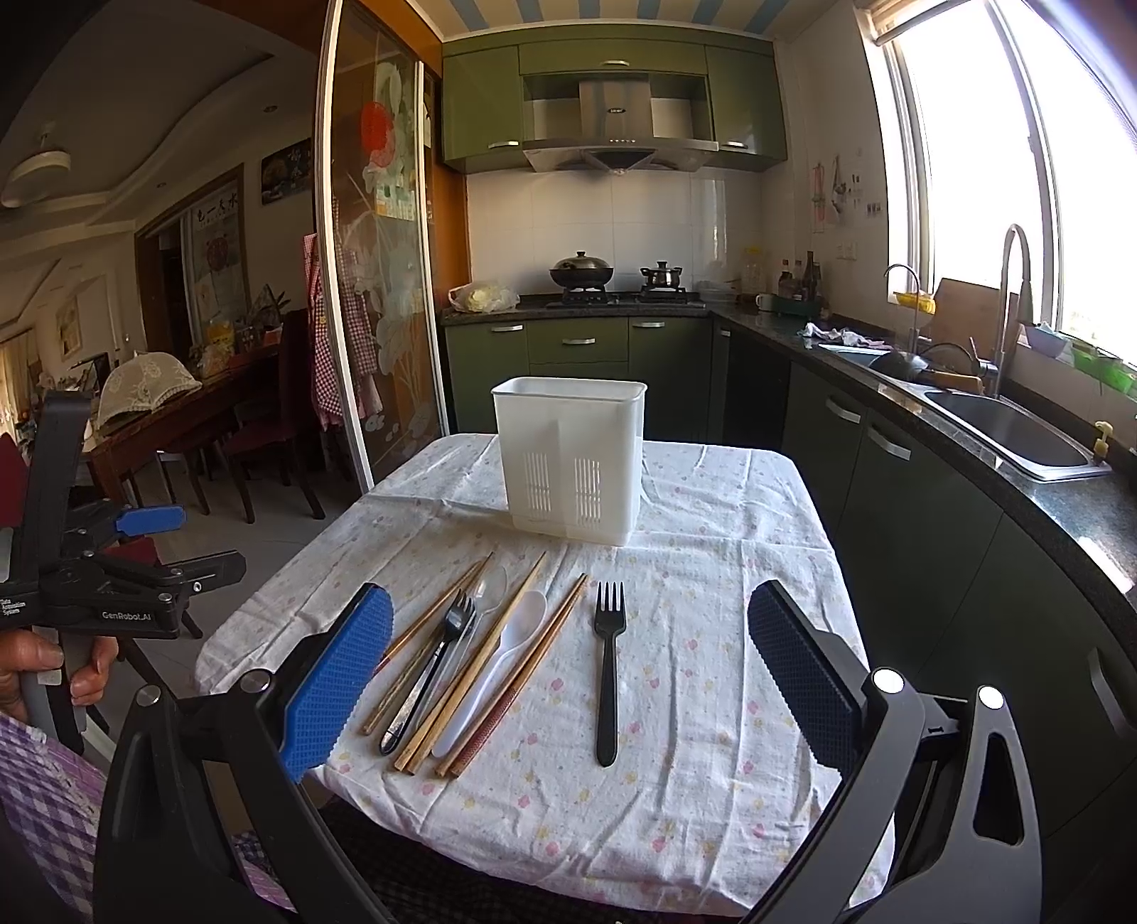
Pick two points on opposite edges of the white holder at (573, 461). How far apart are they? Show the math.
Physical size ~ 16.5 cm
Opposite edges: (561, 537), (569, 378)
Size in the image = sqrt((569 - 561)**2 + (537 - 378)**2) = 159 px
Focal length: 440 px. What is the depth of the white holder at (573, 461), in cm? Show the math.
Depth = focal length * physical size / size in the image = 440 * 16.5 / 159 = 45.7 cm
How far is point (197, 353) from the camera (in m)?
1.749
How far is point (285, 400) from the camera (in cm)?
161.7
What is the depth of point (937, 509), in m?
0.492
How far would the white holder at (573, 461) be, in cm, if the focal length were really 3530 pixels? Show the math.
Depth = focal length * physical size / size in the image = 3530 * 16.5 / 159 = 366.3 cm
